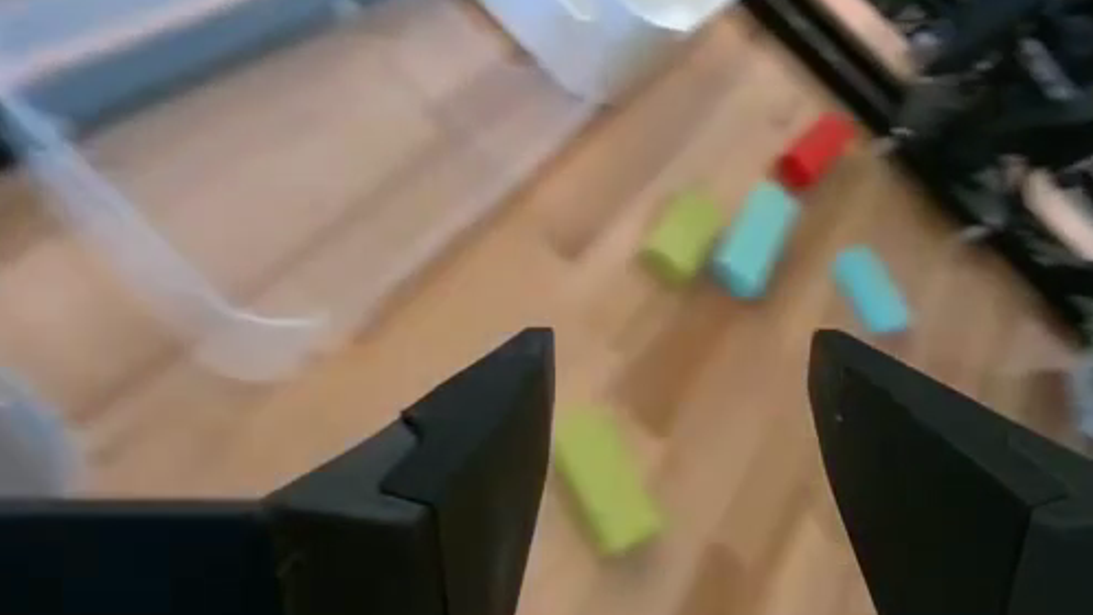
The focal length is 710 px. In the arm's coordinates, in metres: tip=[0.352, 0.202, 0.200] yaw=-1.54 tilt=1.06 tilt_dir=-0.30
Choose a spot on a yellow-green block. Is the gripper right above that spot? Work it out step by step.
Yellow-green block: pixel (598, 468)
Spot straight below the gripper: (380, 584)
Offset right in the image ≈ 0.081 m
Offset up in the image ≈ 0.052 m
Image right, in the arm's axes = (cos(yaw), sin(yaw)) = (cos(-1.54), sin(-1.54)) = (0.031, -1.000)
Image up, in the arm's axes = (-sin(yaw), cos(yaw)) = (1.000, 0.031)
Move = offset right × image right + offset up × image up = 0.081 × (0.031, -1.000) + 0.052 × (1.000, 0.031) = (0.055, -0.079) m
Goal = tip + move = (0.352, 0.202) + (0.055, -0.079) = (0.407, 0.123) m
Distance to move = √(0.055² + (-0.079)²) = 0.096 m
Lined up (within 0.02 m)? 0.096 ≥ 0.02, so no
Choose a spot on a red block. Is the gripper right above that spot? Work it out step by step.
Red block: pixel (804, 165)
Spot straight below the gripper: (380, 584)
Offset right in the image ≈ 0.232 m
Offset up in the image ≈ 0.285 m
Image right, in the arm's axes = (cos(yaw), sin(yaw)) = (cos(-1.54), sin(-1.54)) = (0.031, -1.000)
Image up, in the arm's axes = (-sin(yaw), cos(yaw)) = (1.000, 0.031)
Move = offset right × image right + offset up × image up = 0.232 × (0.031, -1.000) + 0.285 × (1.000, 0.031) = (0.292, -0.223) m
Goal = tip + move = (0.352, 0.202) + (0.292, -0.223) = (0.644, -0.021) m
Distance to move = √(0.292² + (-0.223)²) = 0.367 m
Lined up (within 0.02 m)? 0.367 ≥ 0.02, so no
